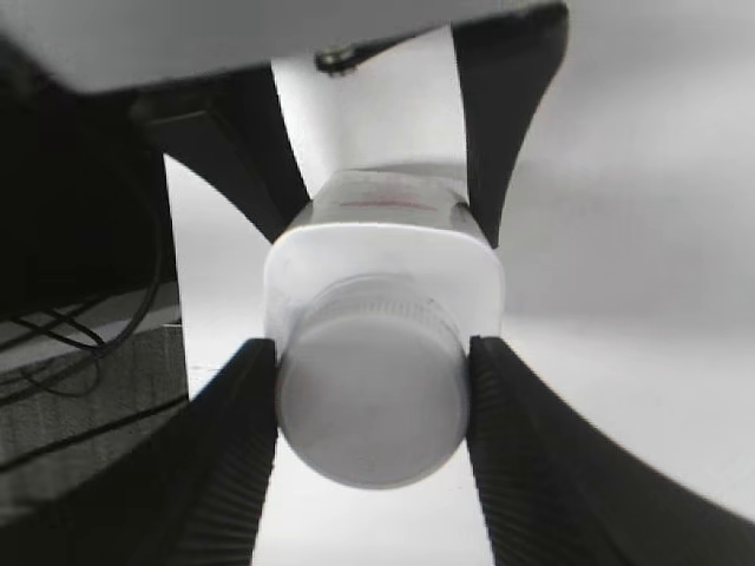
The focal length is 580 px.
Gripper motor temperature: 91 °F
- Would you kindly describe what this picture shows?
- A white container with a round lid is seen between dark gripper fingers, with a white surface behind it and some black cables off to the left.
- The cap @ [372, 402] less wide than 20 millimeters? (Y/N)
- N.
- Estimate depth: the cap @ [372, 402].
- Approx. 110 millimeters.
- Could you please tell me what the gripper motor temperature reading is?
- The gripper motor temperature reading is 91 °F.
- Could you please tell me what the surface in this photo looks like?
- It is a smooth, plain white surface.
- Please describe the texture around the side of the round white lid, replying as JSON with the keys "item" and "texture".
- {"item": "round white lid", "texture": "fine ridges"}
